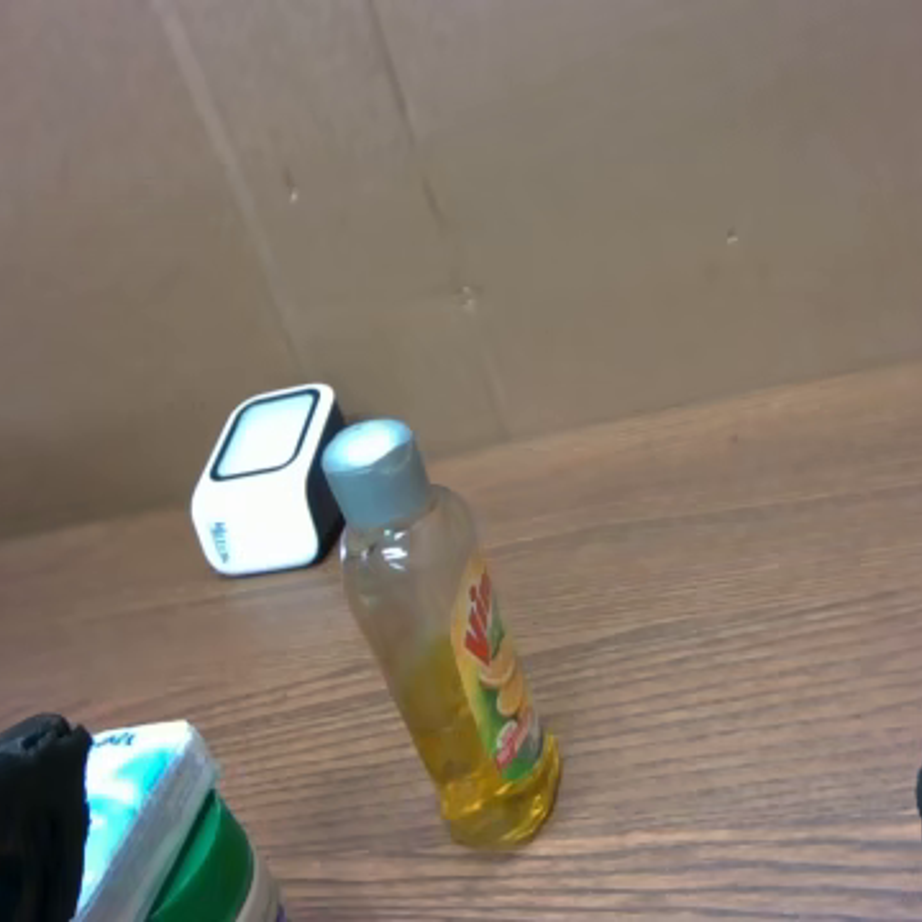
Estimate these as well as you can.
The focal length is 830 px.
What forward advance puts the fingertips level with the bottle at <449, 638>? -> around 158 mm
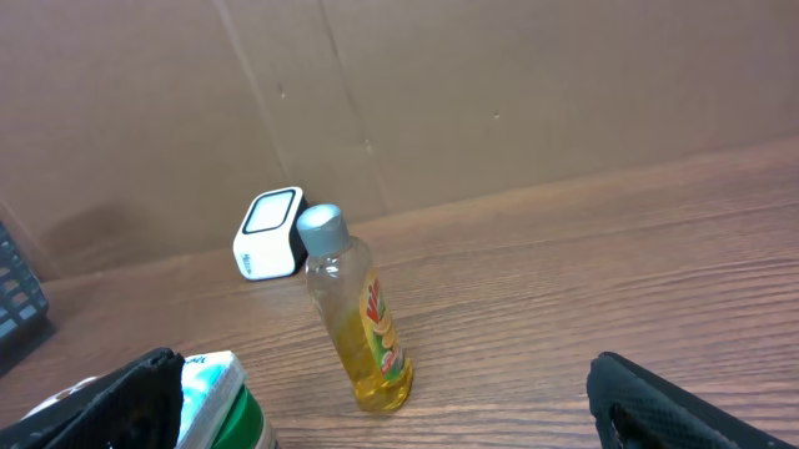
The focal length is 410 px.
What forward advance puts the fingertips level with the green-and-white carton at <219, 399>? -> around 97 mm
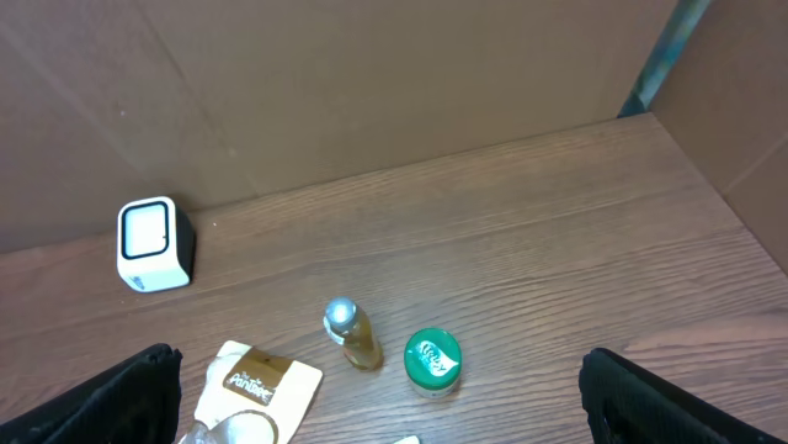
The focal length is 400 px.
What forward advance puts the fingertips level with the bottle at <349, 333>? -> around 263 mm
